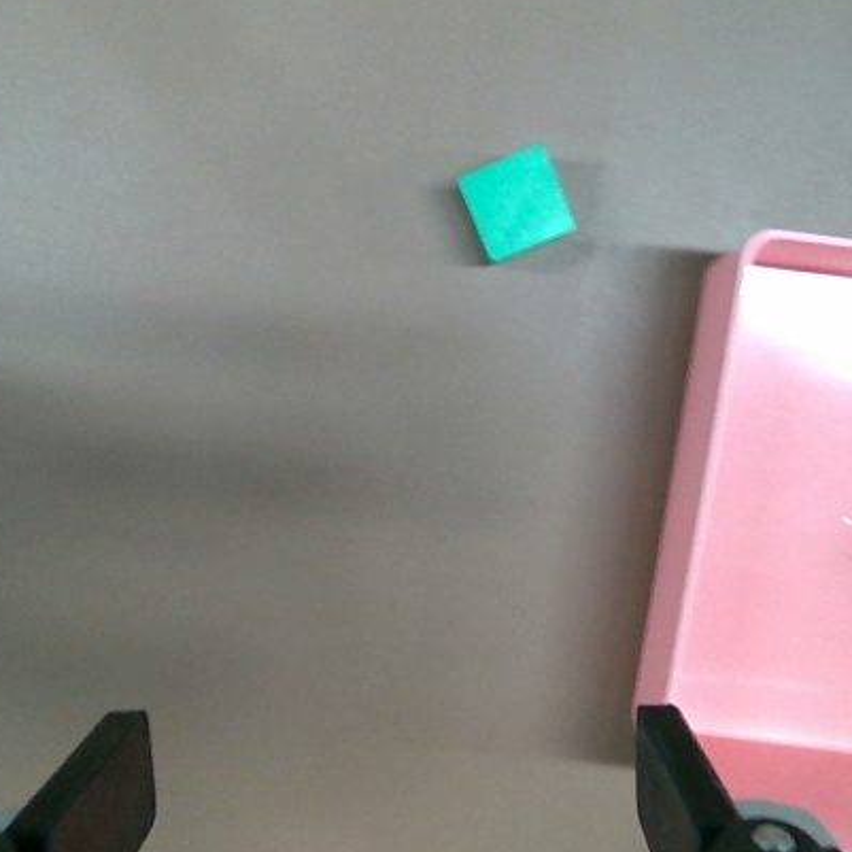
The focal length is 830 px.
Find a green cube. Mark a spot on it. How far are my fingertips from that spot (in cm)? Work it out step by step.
Where the fingertips would meet: at (394, 719), depth ≈ 16.4 cm
Green cube: at (513, 194), depth ≈ 43.4 cm
Forward = object depth − fingertip depth = 43.4 − 16.4 = 27.0 cm
Right of the fingertips ≈ 4.5 cm
Down from the fingertips ≈ -17.9 cm
Distance = √(forward² + right² + down²) = √(27.0² + 4.5² + (-17.9)²) = 32.7 cm
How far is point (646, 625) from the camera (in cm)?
51.8
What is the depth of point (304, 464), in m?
0.514
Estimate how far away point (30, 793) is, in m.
0.562
